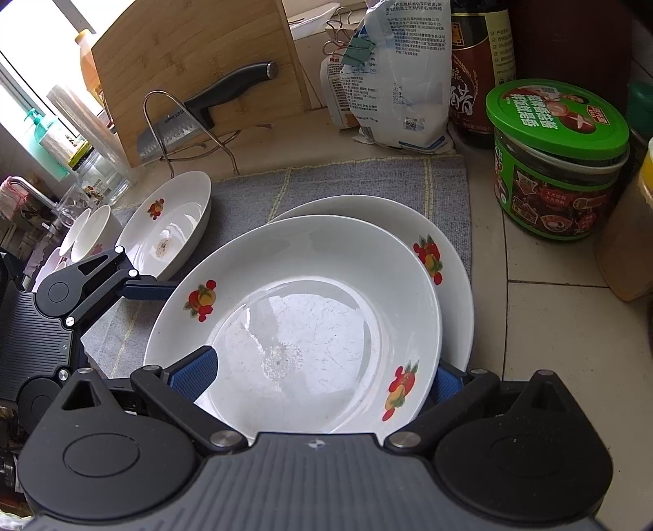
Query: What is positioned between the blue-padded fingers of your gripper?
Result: A white dish with a red and yellow fruit pattern is between my gripper's fingers.
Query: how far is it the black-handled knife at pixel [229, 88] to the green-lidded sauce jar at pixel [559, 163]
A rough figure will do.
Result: 29 cm
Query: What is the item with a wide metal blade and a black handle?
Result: It is a large kitchen knife that looks like a cleaver.
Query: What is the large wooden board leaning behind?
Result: Behind the black-handled blade
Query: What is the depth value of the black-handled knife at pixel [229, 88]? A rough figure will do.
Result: 26 cm
